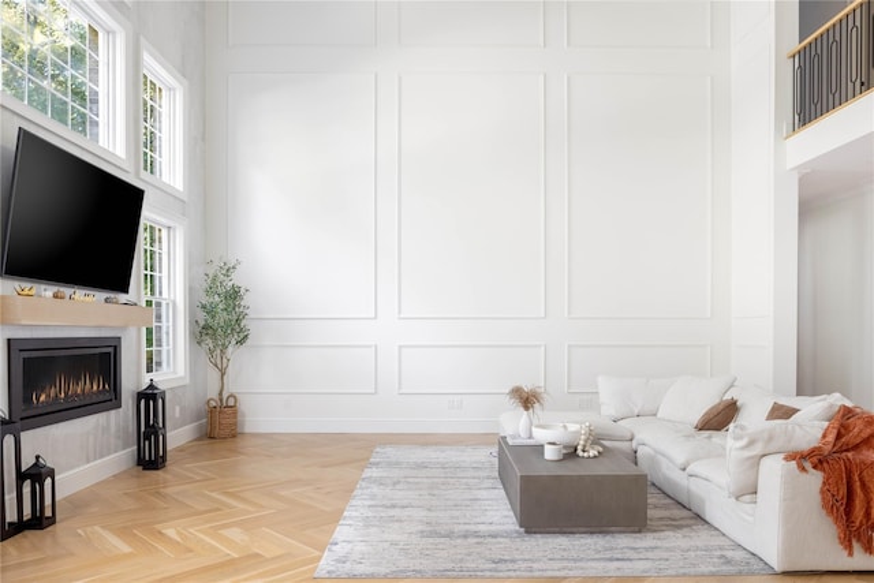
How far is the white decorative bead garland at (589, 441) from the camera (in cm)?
424.6
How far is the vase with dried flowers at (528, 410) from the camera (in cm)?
471.9
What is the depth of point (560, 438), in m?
4.38
